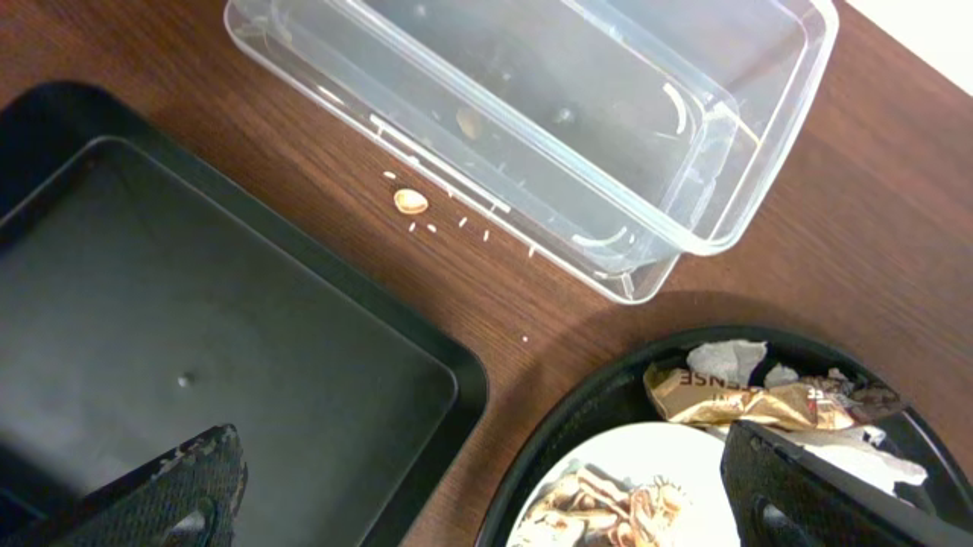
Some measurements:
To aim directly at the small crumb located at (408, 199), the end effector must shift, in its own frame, down.
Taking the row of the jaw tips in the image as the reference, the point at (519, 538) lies below it.
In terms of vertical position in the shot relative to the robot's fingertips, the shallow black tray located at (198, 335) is further up.
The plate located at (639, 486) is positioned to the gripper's right.
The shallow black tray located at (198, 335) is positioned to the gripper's left.
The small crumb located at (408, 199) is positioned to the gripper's left.
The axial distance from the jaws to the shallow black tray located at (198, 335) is 151 mm.
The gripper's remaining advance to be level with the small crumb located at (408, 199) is 225 mm.
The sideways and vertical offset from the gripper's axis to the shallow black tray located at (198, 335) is 155 mm left and 73 mm down.
